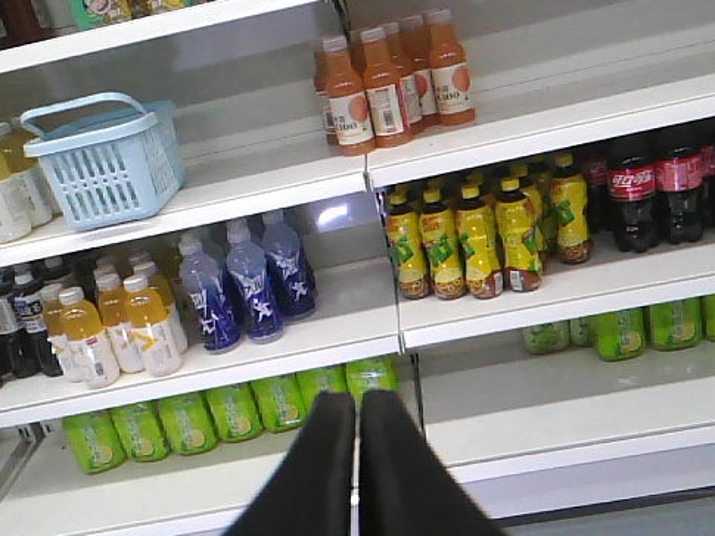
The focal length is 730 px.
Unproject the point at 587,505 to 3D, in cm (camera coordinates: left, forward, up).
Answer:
(-41.6, 133.4, -43.2)

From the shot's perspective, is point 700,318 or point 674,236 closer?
point 674,236

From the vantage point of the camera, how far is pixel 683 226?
4.298 ft

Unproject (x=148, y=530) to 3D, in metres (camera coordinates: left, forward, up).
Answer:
(0.384, 1.347, -0.484)

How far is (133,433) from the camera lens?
58.65 inches

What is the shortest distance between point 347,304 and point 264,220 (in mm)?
234

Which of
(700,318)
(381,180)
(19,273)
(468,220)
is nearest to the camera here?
(381,180)

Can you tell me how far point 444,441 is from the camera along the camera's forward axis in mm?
1366

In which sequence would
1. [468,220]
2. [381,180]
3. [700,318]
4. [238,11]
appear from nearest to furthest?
[238,11] < [381,180] < [468,220] < [700,318]

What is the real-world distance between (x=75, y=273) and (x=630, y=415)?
1.058 meters

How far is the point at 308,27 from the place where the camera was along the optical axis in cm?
141.1

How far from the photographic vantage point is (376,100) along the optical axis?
1.230 meters

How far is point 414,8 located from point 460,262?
1.651 ft

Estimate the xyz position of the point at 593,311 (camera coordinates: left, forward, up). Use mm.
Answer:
(-395, 1230, -73)

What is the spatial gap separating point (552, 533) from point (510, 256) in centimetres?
49.6

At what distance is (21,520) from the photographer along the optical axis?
1439 mm

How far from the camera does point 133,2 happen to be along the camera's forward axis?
113.1 cm

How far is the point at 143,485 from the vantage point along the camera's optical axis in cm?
145.8

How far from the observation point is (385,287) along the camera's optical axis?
1452 mm

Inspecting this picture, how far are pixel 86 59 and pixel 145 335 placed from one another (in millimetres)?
577

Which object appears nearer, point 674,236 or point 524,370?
point 674,236

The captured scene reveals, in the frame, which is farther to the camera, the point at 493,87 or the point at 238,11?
the point at 493,87

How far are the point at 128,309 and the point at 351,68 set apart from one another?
1.853ft
